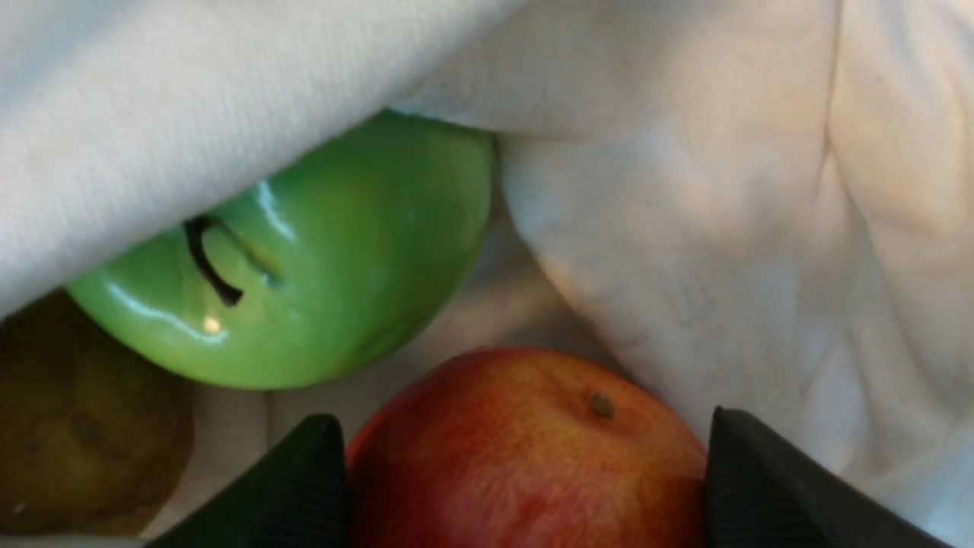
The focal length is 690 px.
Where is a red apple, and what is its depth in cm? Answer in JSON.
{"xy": [525, 449], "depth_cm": 11.0}
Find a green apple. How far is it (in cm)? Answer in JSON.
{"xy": [319, 266], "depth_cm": 9.6}
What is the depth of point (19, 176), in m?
0.069
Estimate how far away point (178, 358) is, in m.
0.104
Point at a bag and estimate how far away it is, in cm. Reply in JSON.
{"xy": [723, 190], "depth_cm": 14.0}
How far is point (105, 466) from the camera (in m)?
0.117
